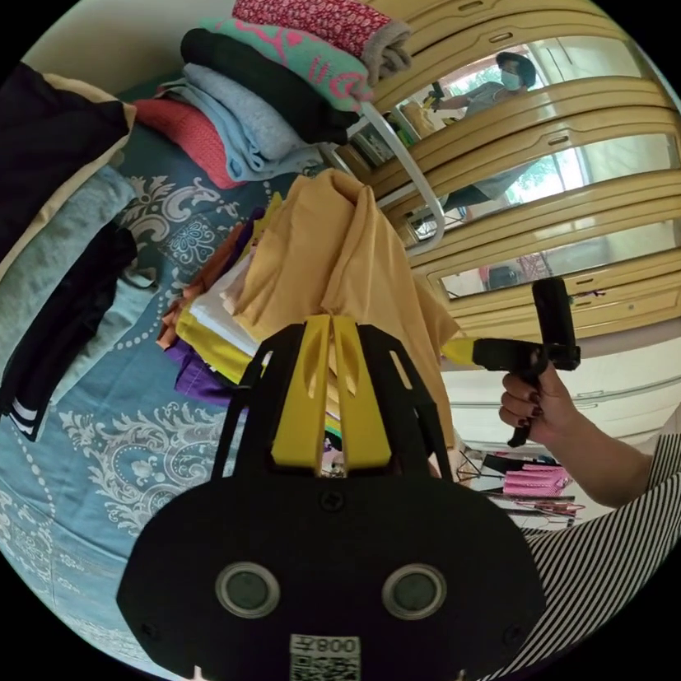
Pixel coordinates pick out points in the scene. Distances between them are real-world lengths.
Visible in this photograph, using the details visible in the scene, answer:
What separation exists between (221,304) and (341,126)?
615 millimetres

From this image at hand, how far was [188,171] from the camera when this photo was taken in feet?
1.456

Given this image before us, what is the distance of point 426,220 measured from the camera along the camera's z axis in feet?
3.969

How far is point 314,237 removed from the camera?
0.961 feet

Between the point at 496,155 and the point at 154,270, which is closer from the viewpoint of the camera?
the point at 154,270

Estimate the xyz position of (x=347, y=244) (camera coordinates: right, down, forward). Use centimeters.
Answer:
(1.0, -13.5, 31.2)

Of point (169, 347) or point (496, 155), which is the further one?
point (496, 155)

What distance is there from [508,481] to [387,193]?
154.00 inches

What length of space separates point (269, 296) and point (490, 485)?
15.124ft

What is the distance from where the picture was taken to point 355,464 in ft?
0.213

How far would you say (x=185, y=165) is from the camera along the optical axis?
435 millimetres

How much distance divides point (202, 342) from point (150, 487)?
395 mm

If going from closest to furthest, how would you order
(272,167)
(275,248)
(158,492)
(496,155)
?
1. (275,248)
2. (158,492)
3. (272,167)
4. (496,155)

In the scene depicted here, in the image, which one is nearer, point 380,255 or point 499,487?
point 380,255

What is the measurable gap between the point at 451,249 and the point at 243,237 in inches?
44.49

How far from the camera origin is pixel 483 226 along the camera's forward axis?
956 millimetres

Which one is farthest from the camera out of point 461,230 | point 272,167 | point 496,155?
point 461,230

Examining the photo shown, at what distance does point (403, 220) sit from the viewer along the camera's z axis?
1136 mm

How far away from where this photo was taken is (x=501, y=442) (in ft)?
9.427

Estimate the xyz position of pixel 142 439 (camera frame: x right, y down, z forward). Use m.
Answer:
(-0.429, 0.225, 0.365)

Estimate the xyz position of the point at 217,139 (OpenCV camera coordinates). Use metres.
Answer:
(-0.299, -0.491, 0.382)

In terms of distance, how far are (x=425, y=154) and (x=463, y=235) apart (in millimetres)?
466

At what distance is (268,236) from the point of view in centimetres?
25.9
